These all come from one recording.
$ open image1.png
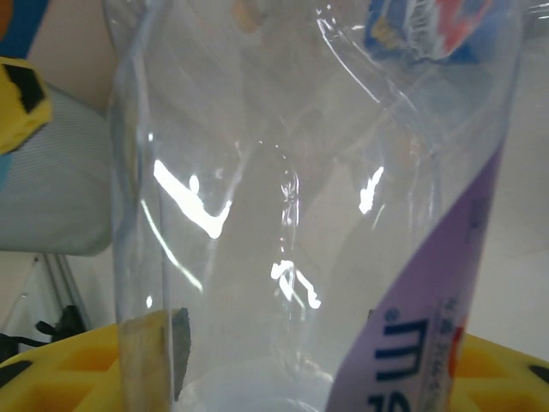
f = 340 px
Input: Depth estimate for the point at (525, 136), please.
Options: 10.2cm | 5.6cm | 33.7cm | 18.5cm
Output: 18.5cm
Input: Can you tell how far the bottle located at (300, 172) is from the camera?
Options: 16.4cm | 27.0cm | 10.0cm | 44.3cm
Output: 27.0cm
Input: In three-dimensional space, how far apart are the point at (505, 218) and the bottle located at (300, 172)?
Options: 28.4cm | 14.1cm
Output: 14.1cm
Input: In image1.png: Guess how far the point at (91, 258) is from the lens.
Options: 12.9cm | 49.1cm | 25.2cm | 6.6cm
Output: 49.1cm
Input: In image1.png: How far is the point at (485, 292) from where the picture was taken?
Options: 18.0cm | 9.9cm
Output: 18.0cm
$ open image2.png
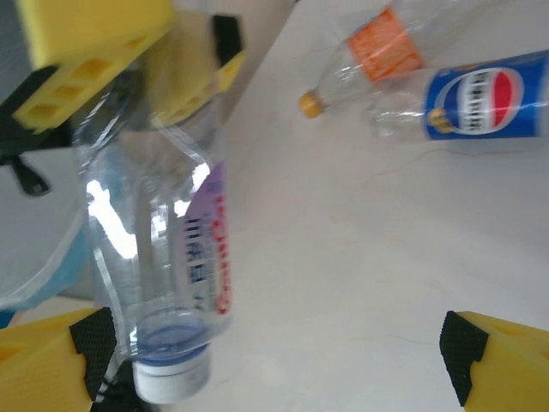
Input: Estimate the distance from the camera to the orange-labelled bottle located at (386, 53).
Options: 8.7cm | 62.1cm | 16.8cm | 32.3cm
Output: 32.3cm
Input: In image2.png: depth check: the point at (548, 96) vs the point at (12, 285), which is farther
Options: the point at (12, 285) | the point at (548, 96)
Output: the point at (12, 285)
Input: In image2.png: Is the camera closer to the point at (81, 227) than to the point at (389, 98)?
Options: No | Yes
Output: No
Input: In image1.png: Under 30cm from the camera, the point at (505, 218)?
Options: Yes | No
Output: Yes
